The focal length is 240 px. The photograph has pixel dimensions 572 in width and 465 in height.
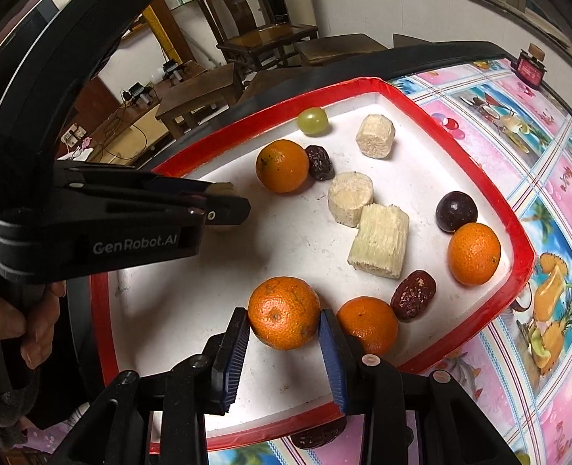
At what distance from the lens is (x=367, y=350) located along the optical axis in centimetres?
9.9

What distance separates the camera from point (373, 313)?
10.6cm

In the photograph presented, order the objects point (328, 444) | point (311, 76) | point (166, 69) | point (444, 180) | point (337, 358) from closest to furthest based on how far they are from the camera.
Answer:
point (337, 358), point (328, 444), point (444, 180), point (311, 76), point (166, 69)

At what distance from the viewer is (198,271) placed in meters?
0.164

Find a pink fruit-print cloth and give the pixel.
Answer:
(553, 375)

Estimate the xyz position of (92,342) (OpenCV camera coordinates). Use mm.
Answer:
(-182, 98, 157)

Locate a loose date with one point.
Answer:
[317,433]

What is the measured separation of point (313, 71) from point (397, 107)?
0.417 feet

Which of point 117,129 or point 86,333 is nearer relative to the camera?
point 86,333

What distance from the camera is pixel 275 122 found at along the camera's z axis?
7.63 inches

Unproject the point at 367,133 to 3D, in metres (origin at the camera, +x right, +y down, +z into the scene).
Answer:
(0.058, -0.071, 0.156)

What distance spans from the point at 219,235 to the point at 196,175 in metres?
0.068

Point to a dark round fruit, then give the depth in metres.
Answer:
(455, 211), 0.123 metres

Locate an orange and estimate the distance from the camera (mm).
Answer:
(284, 312), 105 mm

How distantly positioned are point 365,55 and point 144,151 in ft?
5.133

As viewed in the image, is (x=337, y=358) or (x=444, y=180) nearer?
(x=337, y=358)

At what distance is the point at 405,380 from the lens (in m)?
0.065

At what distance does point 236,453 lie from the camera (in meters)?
0.106

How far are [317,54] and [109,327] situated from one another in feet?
3.514

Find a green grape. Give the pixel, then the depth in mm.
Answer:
(313, 120), 184 mm

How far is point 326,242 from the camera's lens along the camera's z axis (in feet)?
0.505

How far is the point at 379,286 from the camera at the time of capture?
0.446 feet
